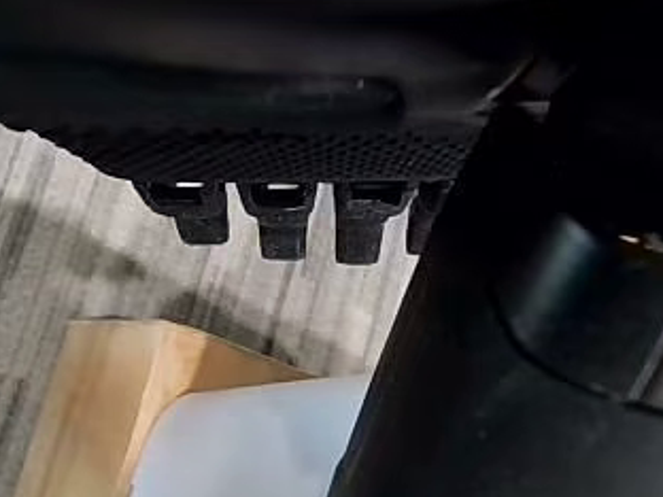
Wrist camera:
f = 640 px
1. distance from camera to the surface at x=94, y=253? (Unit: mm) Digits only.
563
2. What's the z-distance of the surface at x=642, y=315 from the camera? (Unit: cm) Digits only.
6.3
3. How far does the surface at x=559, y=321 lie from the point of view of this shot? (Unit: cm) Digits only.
6.6
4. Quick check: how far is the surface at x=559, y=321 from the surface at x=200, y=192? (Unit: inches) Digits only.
3.2
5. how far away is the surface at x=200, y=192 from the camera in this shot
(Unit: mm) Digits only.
128
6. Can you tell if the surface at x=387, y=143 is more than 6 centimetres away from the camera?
Yes
